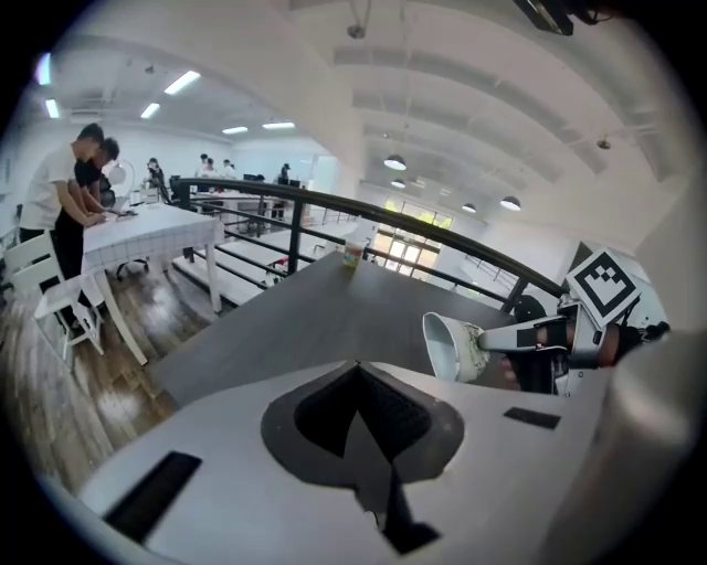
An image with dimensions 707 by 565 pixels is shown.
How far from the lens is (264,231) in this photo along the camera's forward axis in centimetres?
310.1

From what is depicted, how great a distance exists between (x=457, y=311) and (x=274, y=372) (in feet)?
2.219

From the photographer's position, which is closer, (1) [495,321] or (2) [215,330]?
(2) [215,330]

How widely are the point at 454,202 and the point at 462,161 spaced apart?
2.032 m

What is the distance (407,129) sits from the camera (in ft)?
12.319

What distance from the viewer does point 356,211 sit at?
836 millimetres

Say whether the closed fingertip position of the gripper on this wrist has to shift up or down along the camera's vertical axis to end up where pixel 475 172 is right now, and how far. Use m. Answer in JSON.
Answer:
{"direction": "up", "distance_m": 3.691}

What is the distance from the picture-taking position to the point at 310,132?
2.681m

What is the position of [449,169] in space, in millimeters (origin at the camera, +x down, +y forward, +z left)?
(-3973, 4854, -3189)

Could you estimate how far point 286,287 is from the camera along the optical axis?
467 millimetres

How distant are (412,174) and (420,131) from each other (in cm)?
214.7

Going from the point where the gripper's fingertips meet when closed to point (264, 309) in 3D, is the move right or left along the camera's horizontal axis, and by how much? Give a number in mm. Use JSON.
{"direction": "left", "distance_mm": 227}

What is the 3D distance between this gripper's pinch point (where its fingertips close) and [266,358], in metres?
0.235

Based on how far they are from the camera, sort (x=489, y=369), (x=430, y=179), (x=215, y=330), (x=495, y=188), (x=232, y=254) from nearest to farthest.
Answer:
1. (x=215, y=330)
2. (x=489, y=369)
3. (x=232, y=254)
4. (x=495, y=188)
5. (x=430, y=179)

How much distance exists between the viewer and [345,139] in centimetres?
389.1

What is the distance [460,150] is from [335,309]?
5952 millimetres

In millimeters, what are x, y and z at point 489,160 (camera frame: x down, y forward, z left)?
(-3512, 3465, -3796)

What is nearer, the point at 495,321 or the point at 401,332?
the point at 401,332

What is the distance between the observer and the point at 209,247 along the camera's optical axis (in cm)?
91.7

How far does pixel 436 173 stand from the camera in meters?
5.406

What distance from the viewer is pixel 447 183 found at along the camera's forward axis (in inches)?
218.44

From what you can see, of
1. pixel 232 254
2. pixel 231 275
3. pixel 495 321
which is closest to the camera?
pixel 495 321

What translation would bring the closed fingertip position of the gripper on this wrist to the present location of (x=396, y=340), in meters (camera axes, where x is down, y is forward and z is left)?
(0.092, 0.283, -0.084)

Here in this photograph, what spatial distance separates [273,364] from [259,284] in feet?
3.944

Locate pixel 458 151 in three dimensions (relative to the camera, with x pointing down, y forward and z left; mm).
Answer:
(-3871, 3797, -2979)

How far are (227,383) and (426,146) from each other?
20.871 ft
